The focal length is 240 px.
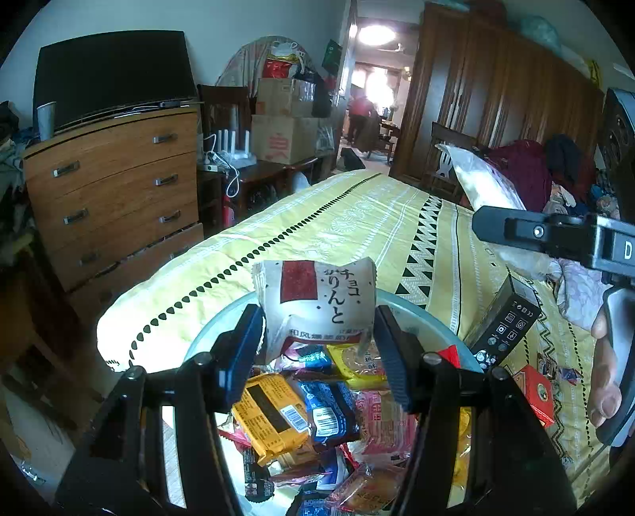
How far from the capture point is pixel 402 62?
3186 millimetres

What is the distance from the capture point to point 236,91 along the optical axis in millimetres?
1280

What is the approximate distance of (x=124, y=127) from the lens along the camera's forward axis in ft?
1.885

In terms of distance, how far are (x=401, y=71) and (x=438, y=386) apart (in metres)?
4.921

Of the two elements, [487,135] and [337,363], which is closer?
[337,363]

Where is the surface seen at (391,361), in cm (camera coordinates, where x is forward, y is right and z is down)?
(8.4, 3.0, 4.2)

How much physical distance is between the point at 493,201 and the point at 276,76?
1.771 meters

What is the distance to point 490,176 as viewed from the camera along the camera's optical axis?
0.350 feet

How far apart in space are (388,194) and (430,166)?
1.106 m

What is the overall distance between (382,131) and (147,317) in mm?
4298

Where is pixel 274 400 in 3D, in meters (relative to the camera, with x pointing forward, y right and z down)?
(0.197, -0.037, 0.140)

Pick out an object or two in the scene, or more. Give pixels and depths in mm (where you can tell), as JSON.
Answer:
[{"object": "small red box", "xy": [536, 393]}, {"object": "black box", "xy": [504, 326], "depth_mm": 301}, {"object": "round pale bowl", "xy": [417, 314], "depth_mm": 309}, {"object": "white paper-look packet", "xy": [318, 302], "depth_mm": 100}, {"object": "yellow bedspread", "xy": [377, 222], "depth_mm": 765}]

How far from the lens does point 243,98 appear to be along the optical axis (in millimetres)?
1345

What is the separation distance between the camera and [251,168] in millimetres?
1344

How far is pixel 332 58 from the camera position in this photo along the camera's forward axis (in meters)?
1.906

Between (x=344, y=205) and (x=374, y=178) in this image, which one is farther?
(x=374, y=178)

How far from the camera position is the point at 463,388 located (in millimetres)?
63

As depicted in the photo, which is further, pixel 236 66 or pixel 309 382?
pixel 236 66
